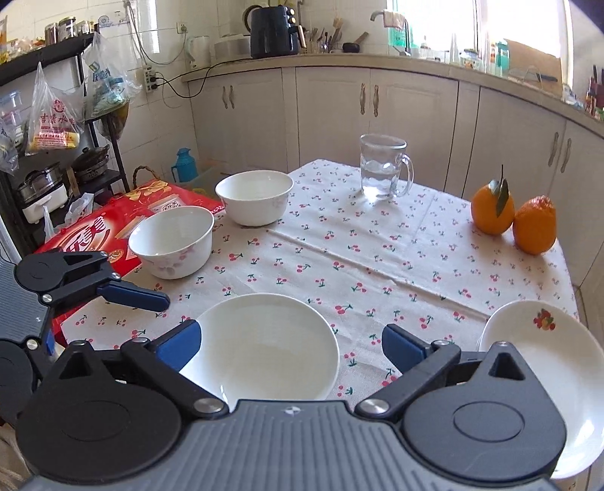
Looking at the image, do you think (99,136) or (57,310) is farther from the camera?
(99,136)

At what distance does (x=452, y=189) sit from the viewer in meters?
1.03

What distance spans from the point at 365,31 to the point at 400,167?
1400mm

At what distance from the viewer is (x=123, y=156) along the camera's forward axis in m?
1.38

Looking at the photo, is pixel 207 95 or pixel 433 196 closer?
pixel 433 196

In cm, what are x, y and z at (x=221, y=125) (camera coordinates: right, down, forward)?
(-44.9, -83.7, 157.6)

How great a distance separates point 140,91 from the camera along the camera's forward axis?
1.28m

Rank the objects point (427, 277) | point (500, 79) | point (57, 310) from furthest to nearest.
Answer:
point (500, 79) → point (427, 277) → point (57, 310)

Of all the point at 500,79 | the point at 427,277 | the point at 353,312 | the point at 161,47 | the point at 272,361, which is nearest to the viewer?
the point at 272,361

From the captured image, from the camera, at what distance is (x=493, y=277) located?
297 millimetres

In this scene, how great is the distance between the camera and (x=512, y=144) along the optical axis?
0.76 meters

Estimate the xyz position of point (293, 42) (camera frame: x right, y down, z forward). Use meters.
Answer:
(0.003, -1.109, 1.122)

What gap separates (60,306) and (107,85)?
116.0cm

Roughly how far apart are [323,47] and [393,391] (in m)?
1.64

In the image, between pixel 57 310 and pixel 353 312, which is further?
pixel 353 312

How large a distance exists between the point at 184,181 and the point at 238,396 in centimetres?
161.7

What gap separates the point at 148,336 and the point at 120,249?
0.25 meters

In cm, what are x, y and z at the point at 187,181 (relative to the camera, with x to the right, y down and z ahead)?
(-60.8, -44.8, 150.4)

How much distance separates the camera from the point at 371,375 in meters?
0.21

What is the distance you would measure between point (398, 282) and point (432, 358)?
23.6cm

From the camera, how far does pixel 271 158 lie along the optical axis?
4.987 ft

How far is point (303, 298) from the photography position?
29.0 centimetres

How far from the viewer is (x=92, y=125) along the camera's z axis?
1.11 meters
